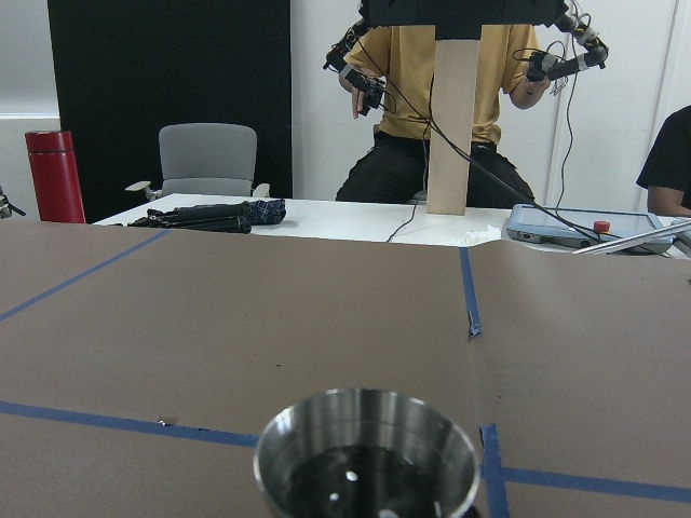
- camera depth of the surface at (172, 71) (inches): 91.8
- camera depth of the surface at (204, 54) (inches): 90.4
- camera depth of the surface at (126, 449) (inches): 11.1
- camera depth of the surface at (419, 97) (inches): 62.5
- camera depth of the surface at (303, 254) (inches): 24.0
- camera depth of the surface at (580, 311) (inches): 18.0
